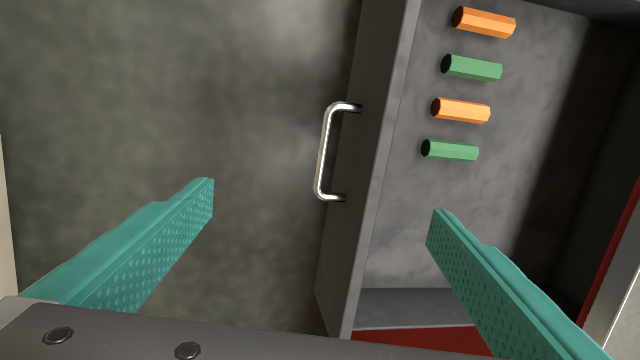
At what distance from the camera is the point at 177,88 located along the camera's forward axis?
3.369 feet

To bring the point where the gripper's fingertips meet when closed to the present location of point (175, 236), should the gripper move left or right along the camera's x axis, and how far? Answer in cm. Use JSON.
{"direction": "left", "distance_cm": 6.4}

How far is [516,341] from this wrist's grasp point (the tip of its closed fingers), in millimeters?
117

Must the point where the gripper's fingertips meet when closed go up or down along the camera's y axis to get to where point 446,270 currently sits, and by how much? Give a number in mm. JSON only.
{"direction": "down", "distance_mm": 26}

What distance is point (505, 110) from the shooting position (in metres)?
0.45

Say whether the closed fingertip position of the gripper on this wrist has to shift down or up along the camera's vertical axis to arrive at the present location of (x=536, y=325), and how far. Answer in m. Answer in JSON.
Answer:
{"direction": "down", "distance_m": 0.026}

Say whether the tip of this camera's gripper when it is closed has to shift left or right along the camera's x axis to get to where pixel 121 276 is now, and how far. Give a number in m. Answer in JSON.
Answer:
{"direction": "left", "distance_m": 0.062}

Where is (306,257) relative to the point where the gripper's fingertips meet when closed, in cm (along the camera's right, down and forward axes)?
(-5.2, 27.0, 109.6)

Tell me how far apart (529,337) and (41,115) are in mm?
1225

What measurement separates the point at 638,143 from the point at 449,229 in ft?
1.51

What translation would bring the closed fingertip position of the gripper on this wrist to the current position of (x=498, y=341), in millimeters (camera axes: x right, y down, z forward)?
(63, 39, -82)

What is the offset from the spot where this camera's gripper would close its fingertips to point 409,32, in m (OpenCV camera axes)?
(0.074, -0.144, 0.087)

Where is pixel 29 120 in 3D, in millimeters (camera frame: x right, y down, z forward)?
(-805, -165, 969)

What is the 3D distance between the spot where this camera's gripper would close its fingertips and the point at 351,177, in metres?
0.18

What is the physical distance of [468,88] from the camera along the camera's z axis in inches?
17.03

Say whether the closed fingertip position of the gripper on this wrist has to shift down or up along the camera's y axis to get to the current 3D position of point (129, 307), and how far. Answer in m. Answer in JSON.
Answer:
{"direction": "down", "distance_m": 0.024}

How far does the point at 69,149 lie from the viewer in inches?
39.91

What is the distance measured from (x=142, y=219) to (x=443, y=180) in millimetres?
404

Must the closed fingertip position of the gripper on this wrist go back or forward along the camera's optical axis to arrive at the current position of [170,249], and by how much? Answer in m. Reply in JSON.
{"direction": "back", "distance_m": 0.062}

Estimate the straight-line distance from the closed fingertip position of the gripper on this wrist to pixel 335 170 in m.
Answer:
0.23
